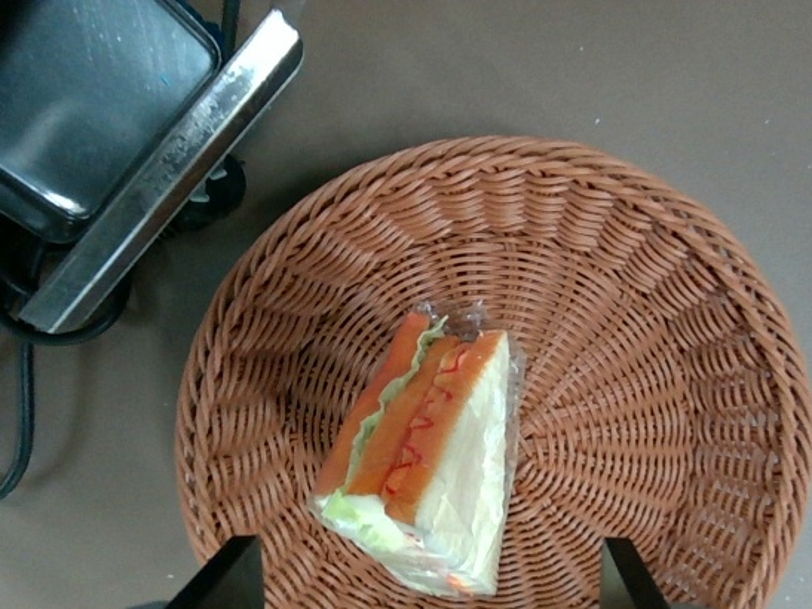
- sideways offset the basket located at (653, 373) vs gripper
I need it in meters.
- 0.104m to the right.
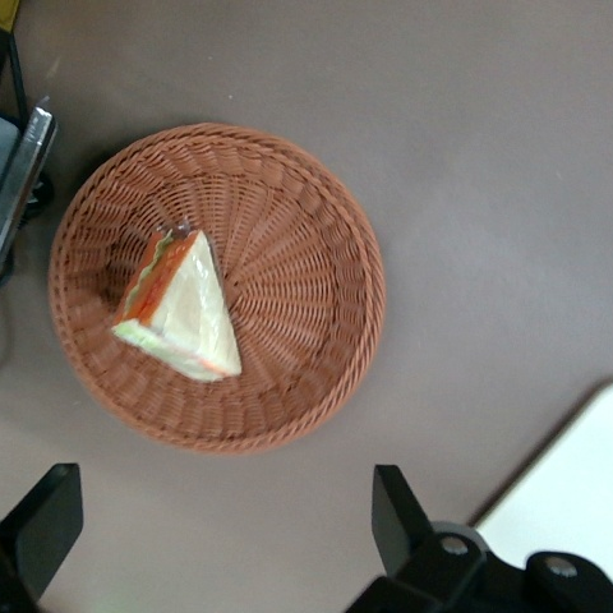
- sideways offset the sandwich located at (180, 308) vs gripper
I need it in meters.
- 0.054m to the left.
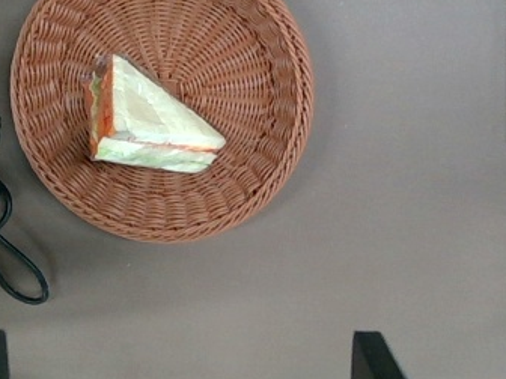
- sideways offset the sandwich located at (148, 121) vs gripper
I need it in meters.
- 0.058m to the left.
